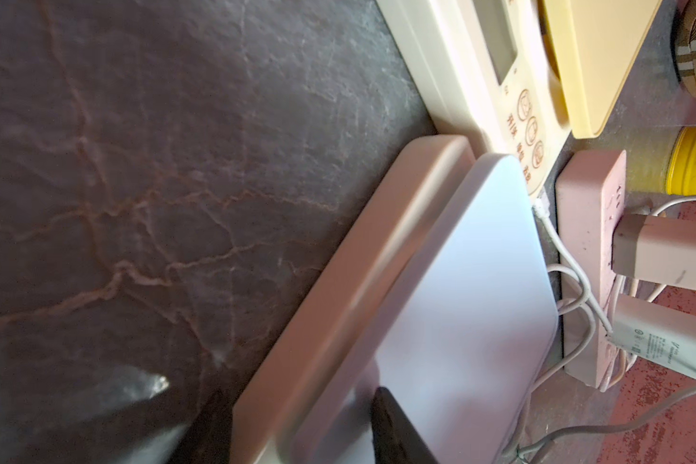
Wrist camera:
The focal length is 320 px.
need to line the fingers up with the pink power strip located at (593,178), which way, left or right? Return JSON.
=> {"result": "right"}
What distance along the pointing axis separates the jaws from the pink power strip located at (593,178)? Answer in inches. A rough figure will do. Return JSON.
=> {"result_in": 5}
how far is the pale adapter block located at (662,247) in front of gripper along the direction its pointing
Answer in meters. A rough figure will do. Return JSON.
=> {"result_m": 0.12}
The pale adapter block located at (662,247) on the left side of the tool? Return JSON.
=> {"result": false}
